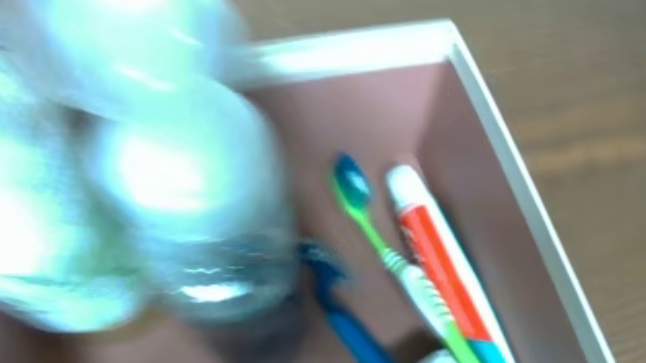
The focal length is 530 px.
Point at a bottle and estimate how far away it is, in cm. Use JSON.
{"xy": [185, 162], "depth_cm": 12.5}
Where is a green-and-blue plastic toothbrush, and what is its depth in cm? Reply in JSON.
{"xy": [352, 187], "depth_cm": 26.6}
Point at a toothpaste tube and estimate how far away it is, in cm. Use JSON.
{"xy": [424, 226], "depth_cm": 25.1}
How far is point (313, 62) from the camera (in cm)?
20.2
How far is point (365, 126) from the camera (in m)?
0.251
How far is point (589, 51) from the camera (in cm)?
34.0
